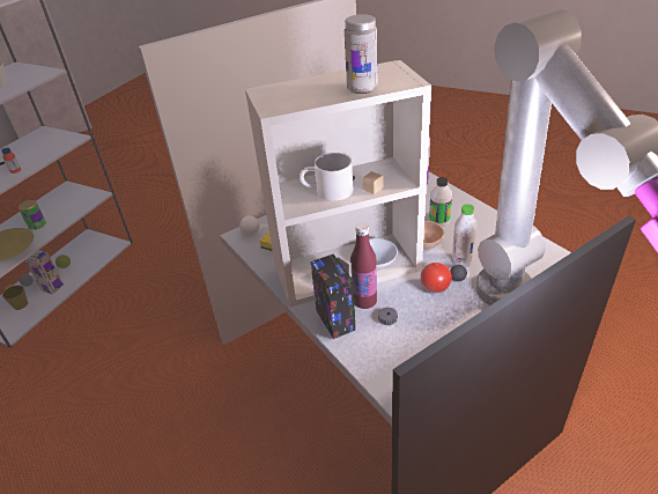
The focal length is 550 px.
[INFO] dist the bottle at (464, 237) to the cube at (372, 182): 0.3 m
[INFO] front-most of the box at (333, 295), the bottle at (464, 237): The box
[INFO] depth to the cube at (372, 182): 1.2 m
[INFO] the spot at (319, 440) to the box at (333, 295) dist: 0.9 m
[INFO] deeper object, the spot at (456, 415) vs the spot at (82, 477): The spot at (82, 477)
